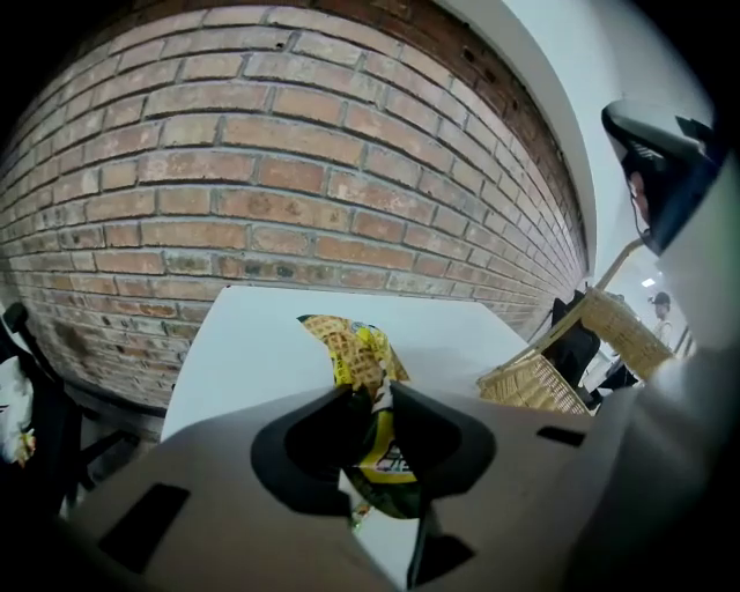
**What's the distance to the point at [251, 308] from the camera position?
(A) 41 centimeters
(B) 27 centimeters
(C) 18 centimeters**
B

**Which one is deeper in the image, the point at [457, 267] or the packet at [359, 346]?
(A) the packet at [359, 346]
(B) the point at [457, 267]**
B

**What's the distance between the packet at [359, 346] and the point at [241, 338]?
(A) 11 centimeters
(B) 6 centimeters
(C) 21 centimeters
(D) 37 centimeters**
C

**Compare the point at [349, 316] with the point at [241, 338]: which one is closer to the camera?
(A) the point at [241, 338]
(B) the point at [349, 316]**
A

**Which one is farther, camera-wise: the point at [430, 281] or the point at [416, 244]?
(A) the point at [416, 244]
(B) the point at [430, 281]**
B

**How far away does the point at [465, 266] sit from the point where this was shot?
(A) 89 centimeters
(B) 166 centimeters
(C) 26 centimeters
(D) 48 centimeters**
D

